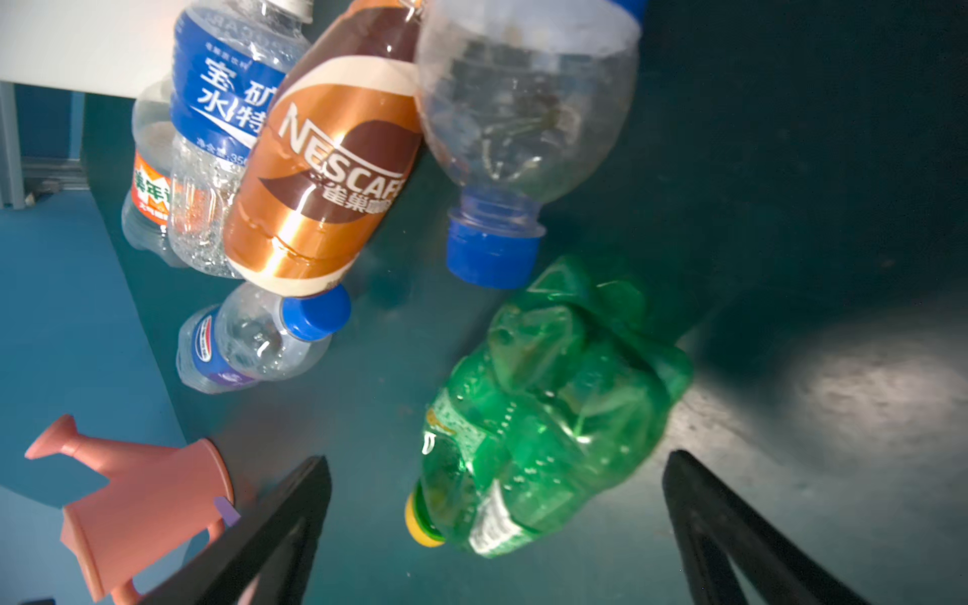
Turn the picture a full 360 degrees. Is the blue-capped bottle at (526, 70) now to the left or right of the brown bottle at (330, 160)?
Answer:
right
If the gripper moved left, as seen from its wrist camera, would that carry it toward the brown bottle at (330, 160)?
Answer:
yes
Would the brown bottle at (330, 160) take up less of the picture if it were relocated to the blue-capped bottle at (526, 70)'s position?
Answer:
no
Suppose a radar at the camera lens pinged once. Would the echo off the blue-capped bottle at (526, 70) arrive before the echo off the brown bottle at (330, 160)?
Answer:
yes
